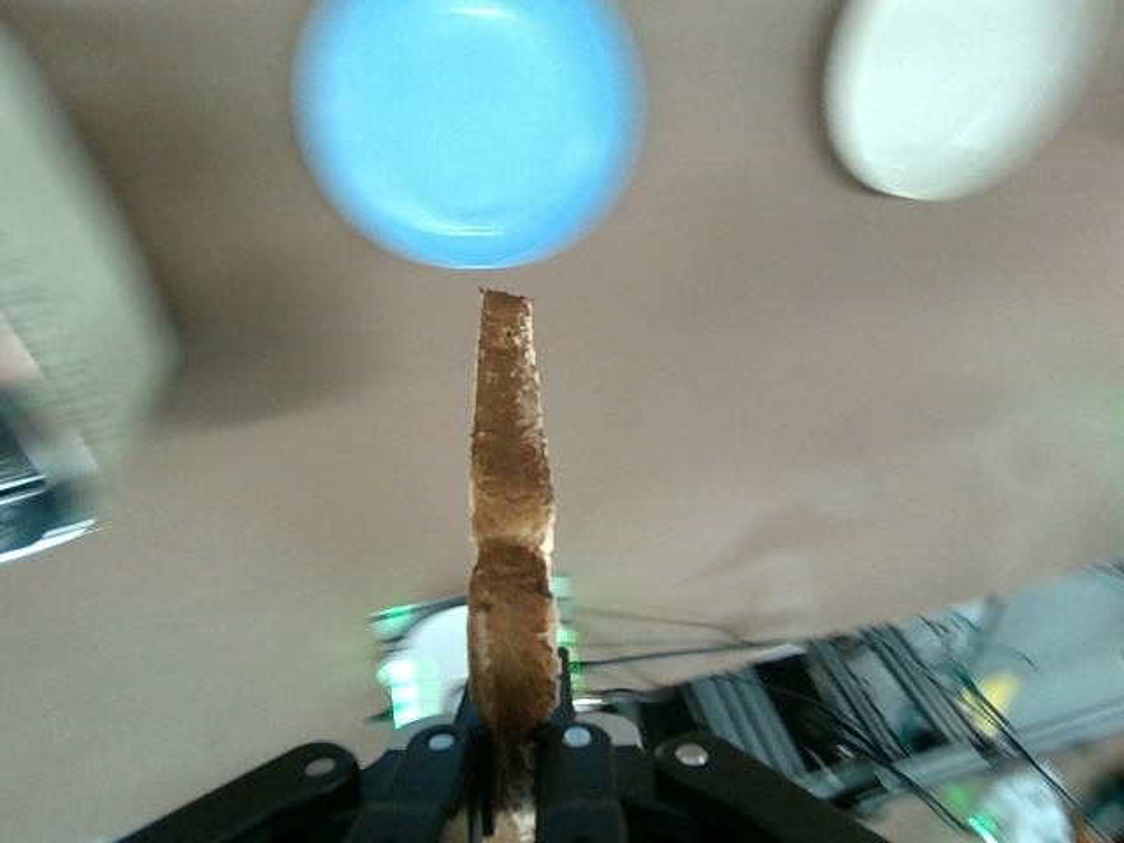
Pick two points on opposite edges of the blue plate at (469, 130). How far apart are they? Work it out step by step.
Actual span: about 23.0 cm
Edge pixels: (299, 134), (641, 134)
Apparent span = 641 - 299 = 342 px
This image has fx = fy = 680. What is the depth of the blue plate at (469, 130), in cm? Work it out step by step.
Distance = focal length * actual span / apparent span = 680 * 23.0 / 342 = 45.7 cm
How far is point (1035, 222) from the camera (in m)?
0.614
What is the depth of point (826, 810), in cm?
9.6
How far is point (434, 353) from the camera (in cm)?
54.1
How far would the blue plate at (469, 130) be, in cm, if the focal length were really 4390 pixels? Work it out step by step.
Distance = focal length * actual span / apparent span = 4390 * 23.0 / 342 = 295.2 cm
